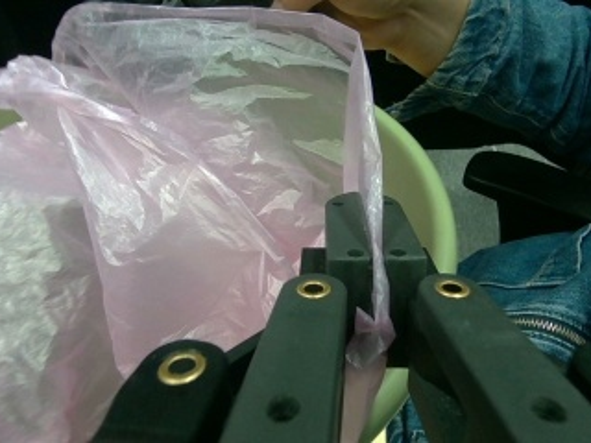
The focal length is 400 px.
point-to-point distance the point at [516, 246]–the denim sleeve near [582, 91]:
0.136 m.
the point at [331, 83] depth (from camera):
0.173 m.
